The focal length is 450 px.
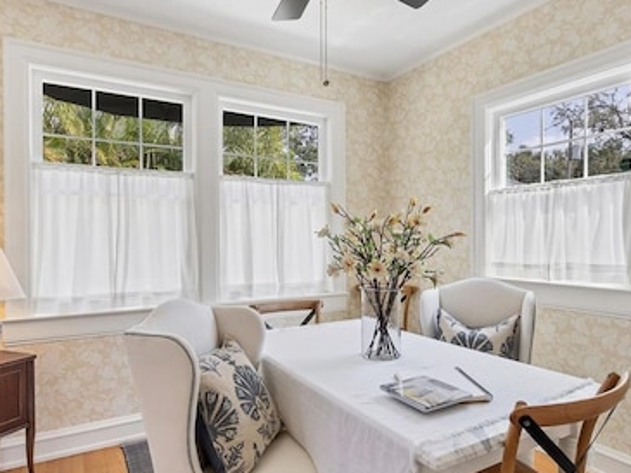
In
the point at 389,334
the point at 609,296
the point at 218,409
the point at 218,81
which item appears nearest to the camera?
the point at 218,409

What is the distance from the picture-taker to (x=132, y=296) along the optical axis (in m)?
3.12

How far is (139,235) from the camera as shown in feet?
10.3

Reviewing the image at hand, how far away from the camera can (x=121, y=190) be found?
3088mm

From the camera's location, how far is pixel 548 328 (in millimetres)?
2718

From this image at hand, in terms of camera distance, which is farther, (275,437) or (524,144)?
(524,144)

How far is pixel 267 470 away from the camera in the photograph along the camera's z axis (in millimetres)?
1566

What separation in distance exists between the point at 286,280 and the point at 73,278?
148 centimetres

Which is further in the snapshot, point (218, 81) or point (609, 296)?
point (218, 81)

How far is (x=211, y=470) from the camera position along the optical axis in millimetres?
1568

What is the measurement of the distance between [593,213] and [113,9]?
324 centimetres

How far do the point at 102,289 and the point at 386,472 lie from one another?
2433mm

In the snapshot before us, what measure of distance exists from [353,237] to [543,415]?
3.27 ft

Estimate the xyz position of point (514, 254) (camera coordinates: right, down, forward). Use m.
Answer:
(1.34, 0.12, 2.99)

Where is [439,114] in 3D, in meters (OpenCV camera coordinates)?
(1.01, -0.98, 3.58)

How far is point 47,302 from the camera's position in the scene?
2.90 meters

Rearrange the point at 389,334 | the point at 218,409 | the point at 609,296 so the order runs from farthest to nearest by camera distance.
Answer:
the point at 609,296, the point at 389,334, the point at 218,409

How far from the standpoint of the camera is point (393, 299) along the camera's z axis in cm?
183

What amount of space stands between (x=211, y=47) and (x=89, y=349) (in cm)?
225

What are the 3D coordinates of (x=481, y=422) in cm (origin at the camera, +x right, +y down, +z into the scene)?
(47, 52, 125)

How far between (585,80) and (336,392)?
7.68 ft

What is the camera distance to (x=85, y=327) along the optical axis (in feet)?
9.64

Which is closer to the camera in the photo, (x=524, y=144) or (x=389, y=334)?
(x=389, y=334)
